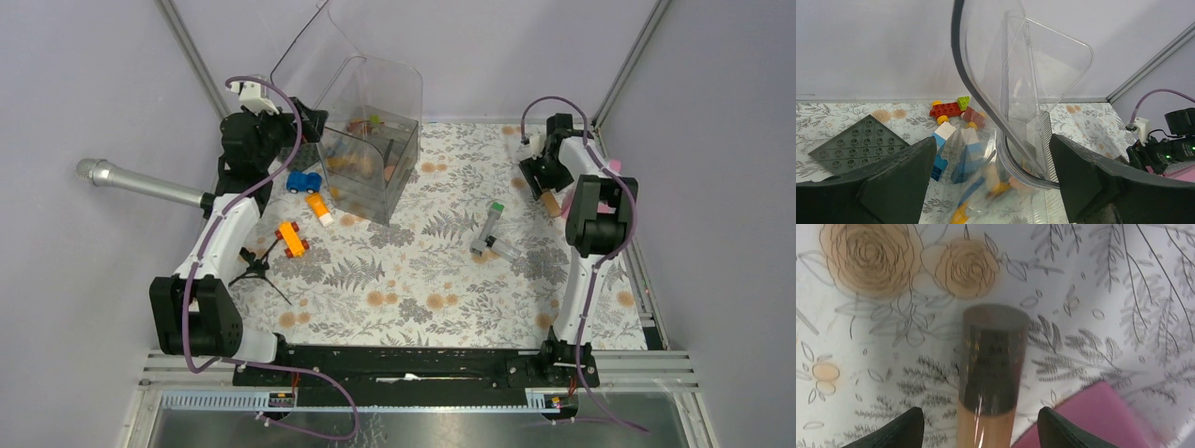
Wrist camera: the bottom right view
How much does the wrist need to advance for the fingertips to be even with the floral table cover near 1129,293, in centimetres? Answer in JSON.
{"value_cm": 4.4}

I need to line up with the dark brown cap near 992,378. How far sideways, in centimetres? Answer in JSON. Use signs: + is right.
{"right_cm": 0.6}

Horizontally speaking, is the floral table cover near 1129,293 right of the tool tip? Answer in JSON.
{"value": true}

